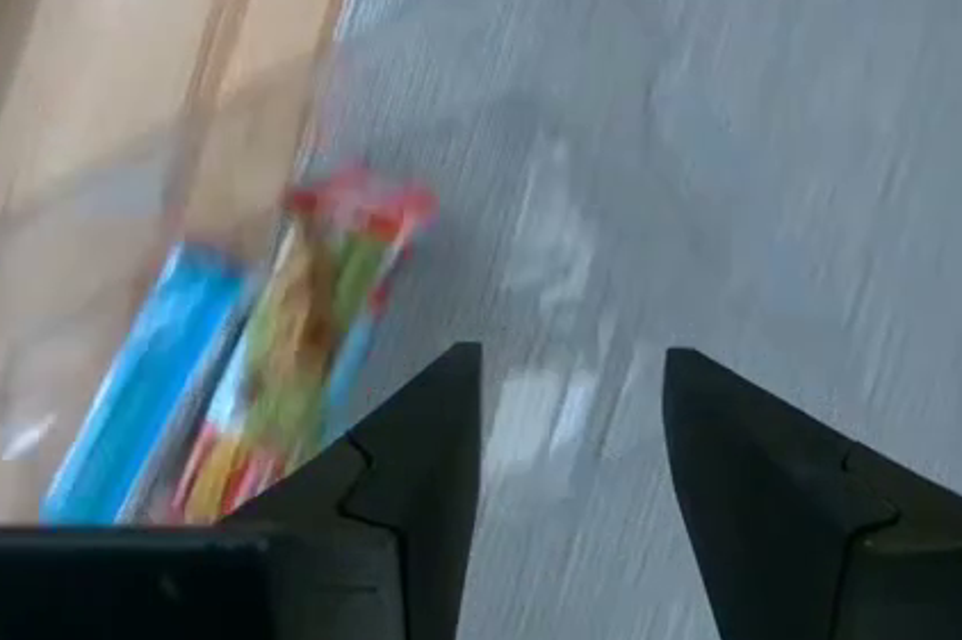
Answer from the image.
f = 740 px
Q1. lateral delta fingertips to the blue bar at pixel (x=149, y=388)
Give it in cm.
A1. Left by 13.0 cm.

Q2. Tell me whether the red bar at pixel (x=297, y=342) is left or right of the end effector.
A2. Left.

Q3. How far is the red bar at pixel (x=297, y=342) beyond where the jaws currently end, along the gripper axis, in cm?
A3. Approximately 11.3 cm.

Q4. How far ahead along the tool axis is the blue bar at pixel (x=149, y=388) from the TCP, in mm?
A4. Approximately 111 mm.

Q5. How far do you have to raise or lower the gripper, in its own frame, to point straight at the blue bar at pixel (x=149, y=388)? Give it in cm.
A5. Down by 6.5 cm.

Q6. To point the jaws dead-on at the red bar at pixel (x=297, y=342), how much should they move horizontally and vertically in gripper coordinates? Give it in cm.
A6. Left by 8.0 cm / down by 5.0 cm.

